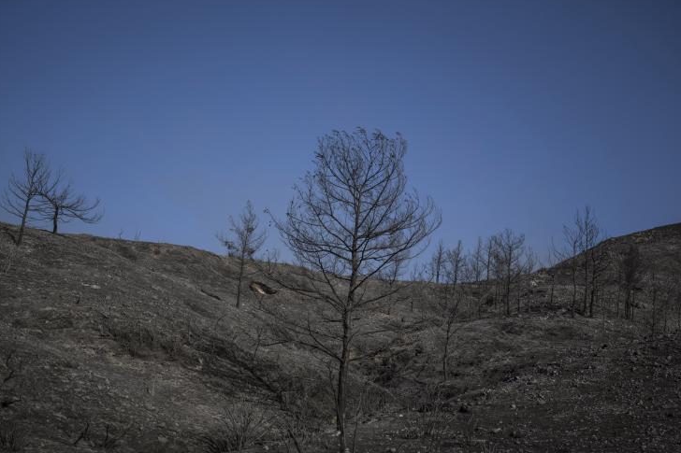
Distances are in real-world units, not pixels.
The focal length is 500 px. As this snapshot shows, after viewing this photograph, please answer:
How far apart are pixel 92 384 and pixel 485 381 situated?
13.2 m

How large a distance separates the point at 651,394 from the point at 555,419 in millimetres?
2892

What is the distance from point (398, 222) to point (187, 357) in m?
9.89

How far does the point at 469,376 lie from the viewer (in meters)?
19.6

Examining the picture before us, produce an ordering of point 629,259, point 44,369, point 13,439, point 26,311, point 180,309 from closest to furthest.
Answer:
point 13,439 → point 44,369 → point 26,311 → point 180,309 → point 629,259

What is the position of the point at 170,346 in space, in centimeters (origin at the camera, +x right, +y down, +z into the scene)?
(-541, 386, 1595)

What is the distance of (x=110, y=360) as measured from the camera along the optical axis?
46.5ft

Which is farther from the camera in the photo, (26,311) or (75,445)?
(26,311)

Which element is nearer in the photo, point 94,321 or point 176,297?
point 94,321

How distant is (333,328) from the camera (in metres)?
27.8

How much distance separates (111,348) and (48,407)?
4872 mm

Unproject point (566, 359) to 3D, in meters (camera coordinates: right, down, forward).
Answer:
(7.99, 4.70, 17.28)

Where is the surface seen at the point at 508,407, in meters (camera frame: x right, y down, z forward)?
(4.57, 4.94, 13.33)

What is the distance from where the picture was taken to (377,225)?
9368 mm

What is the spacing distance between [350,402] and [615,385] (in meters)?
8.07

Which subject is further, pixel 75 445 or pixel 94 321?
pixel 94 321

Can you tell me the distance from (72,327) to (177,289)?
28.4 ft

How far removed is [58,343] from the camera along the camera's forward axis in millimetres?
13935

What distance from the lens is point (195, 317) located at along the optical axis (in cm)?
1943

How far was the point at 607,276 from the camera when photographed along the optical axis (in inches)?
1642

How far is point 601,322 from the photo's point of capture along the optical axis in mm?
27485

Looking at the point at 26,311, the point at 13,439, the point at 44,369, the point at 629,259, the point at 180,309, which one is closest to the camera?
the point at 13,439

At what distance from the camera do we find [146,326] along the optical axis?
1634cm
